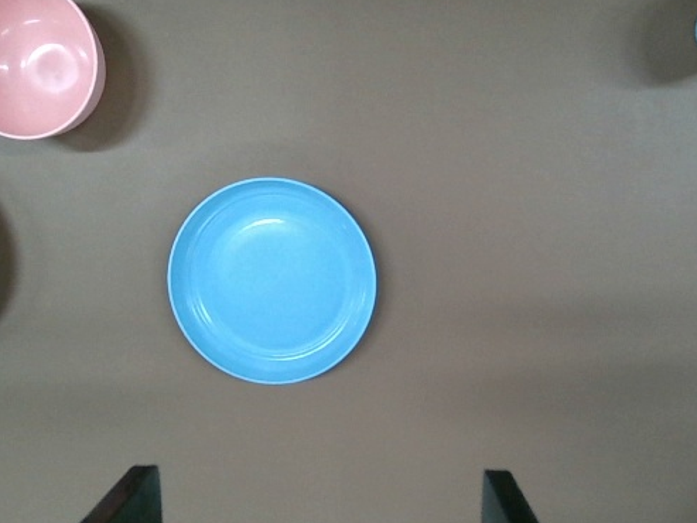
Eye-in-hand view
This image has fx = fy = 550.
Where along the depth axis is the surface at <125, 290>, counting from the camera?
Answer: 0.552 m
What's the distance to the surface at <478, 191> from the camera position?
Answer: 0.524 m
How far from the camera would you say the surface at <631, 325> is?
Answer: 0.529 m
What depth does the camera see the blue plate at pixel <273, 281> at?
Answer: 0.537 m
